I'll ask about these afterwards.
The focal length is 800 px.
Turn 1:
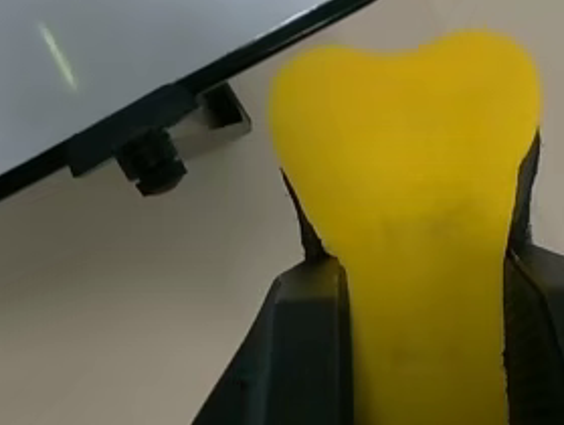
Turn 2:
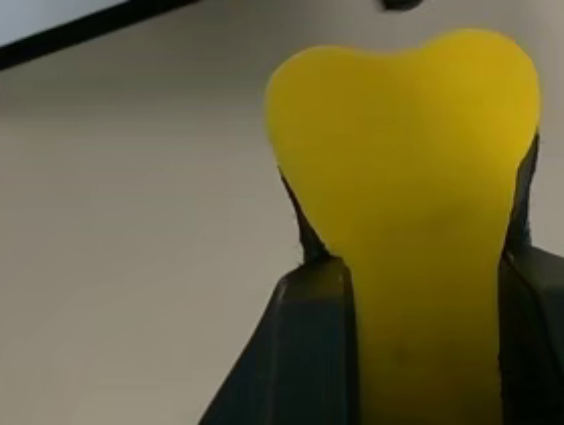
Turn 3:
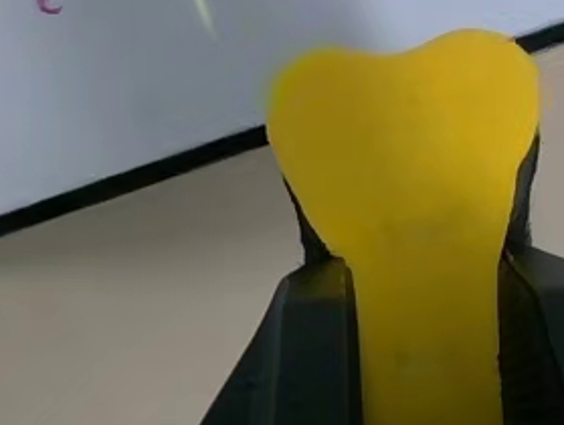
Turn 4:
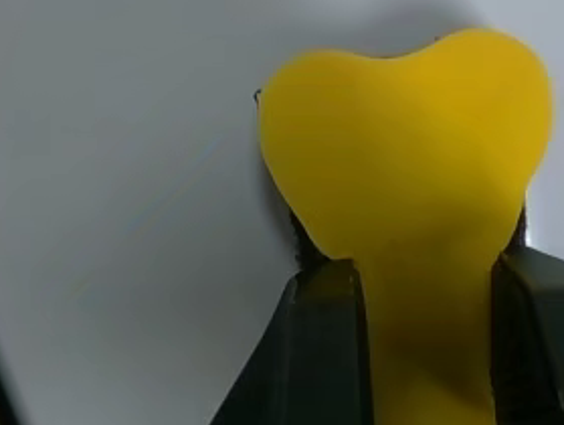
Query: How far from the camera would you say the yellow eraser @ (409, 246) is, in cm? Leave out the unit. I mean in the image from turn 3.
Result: 9.1
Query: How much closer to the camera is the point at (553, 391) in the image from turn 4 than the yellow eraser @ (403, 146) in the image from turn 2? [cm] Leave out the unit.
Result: 2.7
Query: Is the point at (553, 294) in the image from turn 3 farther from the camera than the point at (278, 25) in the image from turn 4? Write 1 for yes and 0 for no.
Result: 0
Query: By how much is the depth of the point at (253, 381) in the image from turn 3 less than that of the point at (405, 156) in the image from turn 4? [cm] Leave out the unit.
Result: 2.2
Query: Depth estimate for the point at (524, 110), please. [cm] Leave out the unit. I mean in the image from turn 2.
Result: 9.4
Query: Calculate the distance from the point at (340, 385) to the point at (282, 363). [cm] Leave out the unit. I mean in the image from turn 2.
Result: 0.6
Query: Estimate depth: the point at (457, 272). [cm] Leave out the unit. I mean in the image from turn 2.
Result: 9.1
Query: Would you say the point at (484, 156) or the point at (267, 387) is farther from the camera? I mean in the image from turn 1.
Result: point at (484, 156)
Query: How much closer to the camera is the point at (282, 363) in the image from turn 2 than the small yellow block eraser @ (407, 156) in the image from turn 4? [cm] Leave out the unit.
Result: 2.2
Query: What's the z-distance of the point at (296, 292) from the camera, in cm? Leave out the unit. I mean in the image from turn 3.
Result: 8.3
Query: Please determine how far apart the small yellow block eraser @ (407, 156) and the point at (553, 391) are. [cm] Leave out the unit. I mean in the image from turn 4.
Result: 3.5
